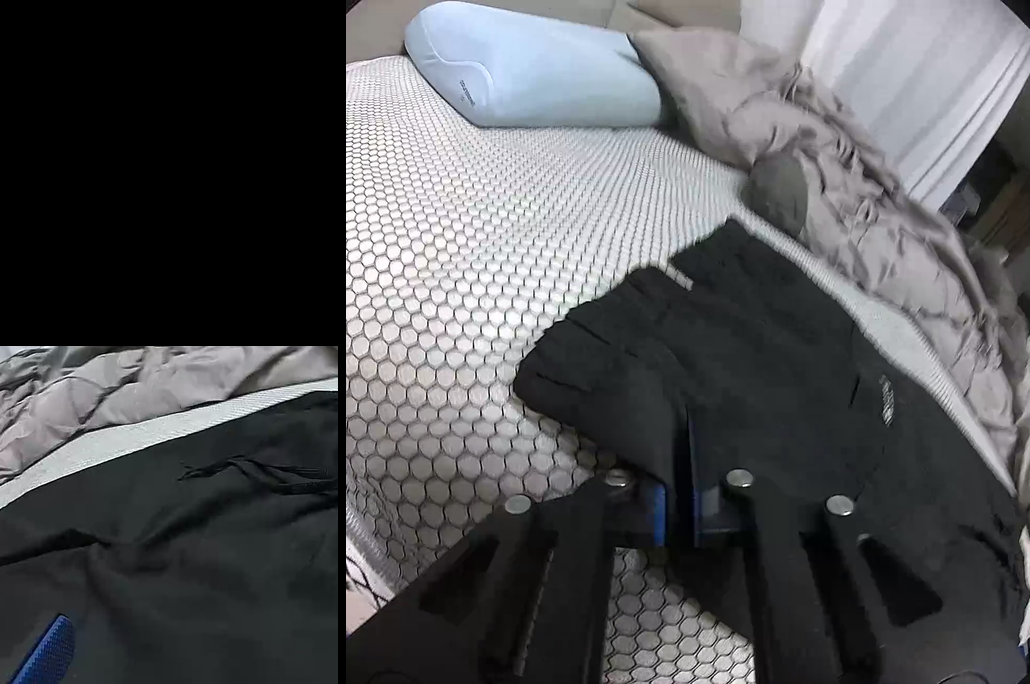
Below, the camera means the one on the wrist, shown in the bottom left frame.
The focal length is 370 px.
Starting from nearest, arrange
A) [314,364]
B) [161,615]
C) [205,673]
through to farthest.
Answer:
[205,673] < [161,615] < [314,364]

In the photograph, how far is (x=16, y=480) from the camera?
742 mm

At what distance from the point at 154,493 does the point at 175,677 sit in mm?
243

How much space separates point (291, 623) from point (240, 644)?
0.027m

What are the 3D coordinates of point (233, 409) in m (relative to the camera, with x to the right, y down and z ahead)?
(0.100, -0.168, 0.567)

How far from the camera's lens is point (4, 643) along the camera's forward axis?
261 millimetres

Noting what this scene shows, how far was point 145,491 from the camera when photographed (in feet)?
1.318

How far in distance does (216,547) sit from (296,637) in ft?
0.311

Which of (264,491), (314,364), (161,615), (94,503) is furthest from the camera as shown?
(314,364)

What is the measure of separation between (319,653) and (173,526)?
15.4 cm

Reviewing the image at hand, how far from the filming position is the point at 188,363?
666 millimetres

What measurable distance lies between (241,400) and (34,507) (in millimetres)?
376

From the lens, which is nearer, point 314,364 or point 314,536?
point 314,536

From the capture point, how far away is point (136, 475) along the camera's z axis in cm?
45.1

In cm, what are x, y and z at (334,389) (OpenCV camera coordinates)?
(24.7, -19.3, 49.6)

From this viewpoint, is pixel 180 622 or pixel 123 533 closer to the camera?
pixel 180 622

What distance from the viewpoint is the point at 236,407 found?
1.884ft

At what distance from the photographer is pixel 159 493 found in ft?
1.266

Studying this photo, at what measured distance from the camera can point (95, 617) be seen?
23.5cm

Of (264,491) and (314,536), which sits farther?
(264,491)

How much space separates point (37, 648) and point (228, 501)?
0.218m

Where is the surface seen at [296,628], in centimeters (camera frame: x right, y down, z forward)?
(6.0, 5.5, 16.4)

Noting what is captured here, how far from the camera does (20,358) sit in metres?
0.984
